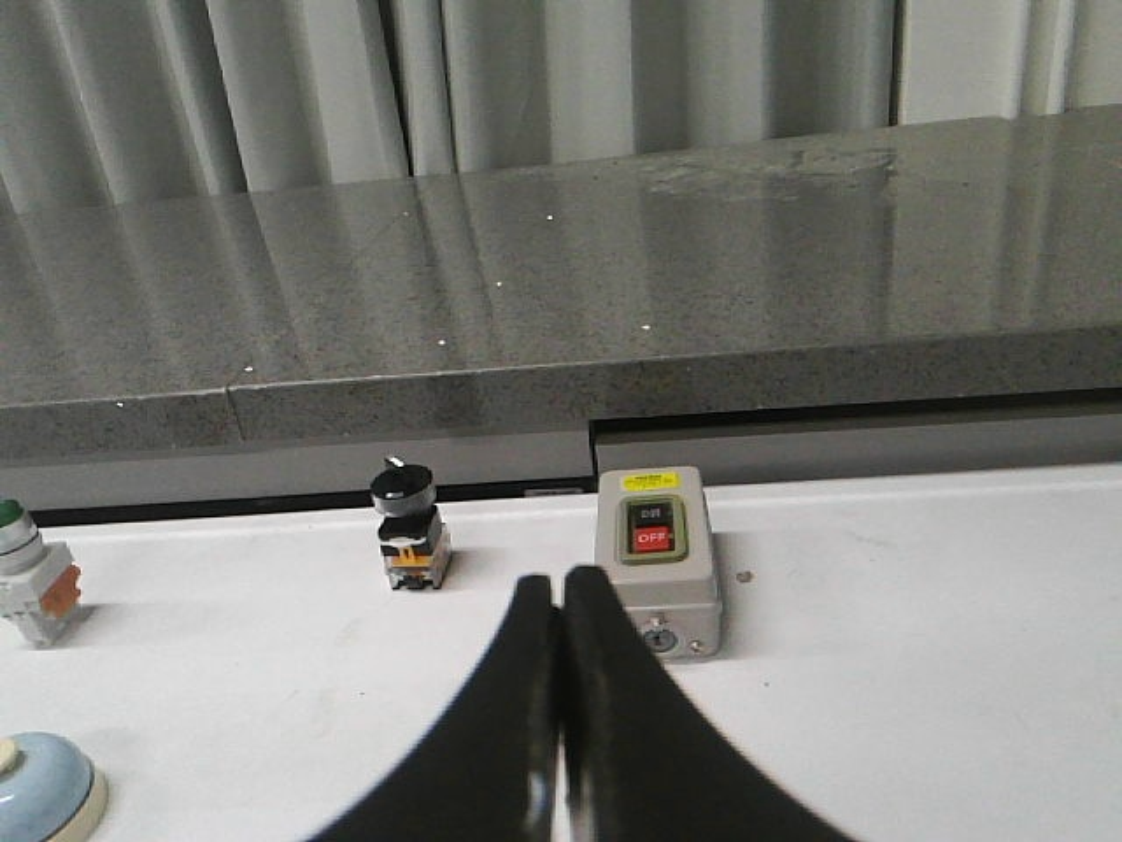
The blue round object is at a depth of 14.2 inches.
